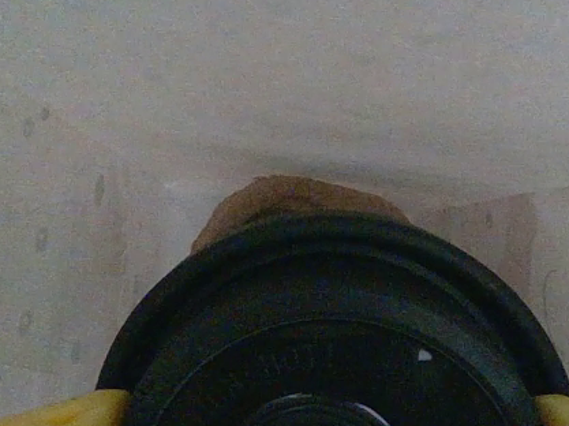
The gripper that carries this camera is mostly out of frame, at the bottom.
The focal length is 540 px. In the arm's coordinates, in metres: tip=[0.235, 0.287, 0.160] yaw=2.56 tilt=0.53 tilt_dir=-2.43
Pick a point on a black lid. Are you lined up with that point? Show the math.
Black lid: at (332, 372)
Going straight down, the gripper lands at: (332, 419)
Error right in the image ≈ -0.003 m
Error up in the image ≈ 0.011 m
Image right, in the arm's axes = (cos(yaw), sin(yaw)) = (cos(2.56), sin(2.56)) = (-0.836, 0.549)
Image up, in the arm's axes = (-sin(yaw), cos(yaw)) = (-0.549, -0.836)
Move = error right * image right + error up * image up = -0.003 * (-0.836, 0.549) + 0.011 * (-0.549, -0.836) = (-0.004, -0.011) m
Goal = tip + move = (0.235, 0.287) + (-0.004, -0.011) = (0.231, 0.276) m
Distance to move = sqrt((-0.004)^2 + (-0.011)^2) = 0.012 m
Lined up (within 0.02 m)? 0.012 < 0.02, so yes
